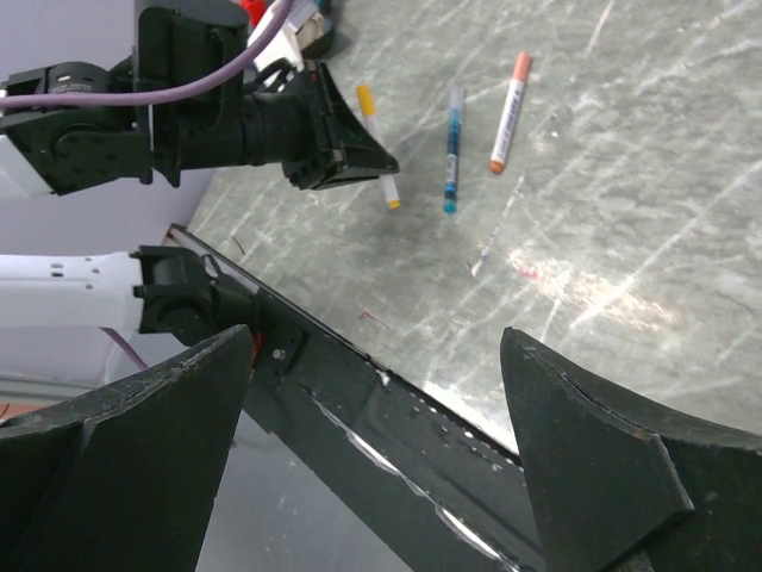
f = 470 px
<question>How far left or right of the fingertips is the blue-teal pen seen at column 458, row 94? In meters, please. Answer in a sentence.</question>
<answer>Measured sideways from the fingers, the position of the blue-teal pen seen at column 458, row 94 is 0.074 meters to the right.</answer>
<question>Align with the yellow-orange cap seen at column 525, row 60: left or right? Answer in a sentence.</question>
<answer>For alignment with the yellow-orange cap seen at column 525, row 60, the direction of travel is right.</answer>
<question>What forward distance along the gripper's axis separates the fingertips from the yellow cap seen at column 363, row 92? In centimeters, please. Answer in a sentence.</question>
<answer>The approach-axis offset between the TCP and the yellow cap seen at column 363, row 92 is 35.4 centimeters.</answer>
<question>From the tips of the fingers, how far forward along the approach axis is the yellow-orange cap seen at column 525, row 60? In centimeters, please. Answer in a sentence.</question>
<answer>The approach-axis offset between the TCP and the yellow-orange cap seen at column 525, row 60 is 37.0 centimeters.</answer>
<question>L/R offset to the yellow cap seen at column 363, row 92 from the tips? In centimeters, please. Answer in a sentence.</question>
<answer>Compared with the fingertips, the yellow cap seen at column 363, row 92 sits off to the side by 2.3 centimeters to the left.</answer>
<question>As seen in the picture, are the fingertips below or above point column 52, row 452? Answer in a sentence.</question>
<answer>The fingertips appear above point column 52, row 452 in the picture.</answer>
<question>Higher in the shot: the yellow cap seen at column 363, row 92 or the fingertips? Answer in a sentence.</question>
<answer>The yellow cap seen at column 363, row 92 is higher in the shot.</answer>
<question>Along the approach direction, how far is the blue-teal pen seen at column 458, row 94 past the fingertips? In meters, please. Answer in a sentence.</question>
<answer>Measured along the approach axis, the fingertips are short of the blue-teal pen seen at column 458, row 94 by 0.380 meters.</answer>
